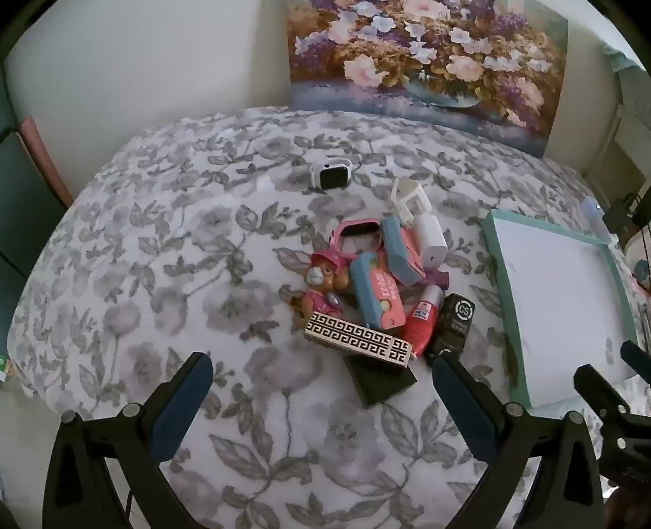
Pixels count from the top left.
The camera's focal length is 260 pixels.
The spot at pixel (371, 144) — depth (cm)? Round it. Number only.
39

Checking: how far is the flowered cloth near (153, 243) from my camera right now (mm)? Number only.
289

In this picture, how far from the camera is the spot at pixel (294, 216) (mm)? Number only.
302

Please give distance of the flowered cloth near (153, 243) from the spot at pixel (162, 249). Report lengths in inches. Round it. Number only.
1

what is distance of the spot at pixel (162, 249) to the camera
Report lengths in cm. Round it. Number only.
28

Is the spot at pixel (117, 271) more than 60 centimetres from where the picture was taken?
No

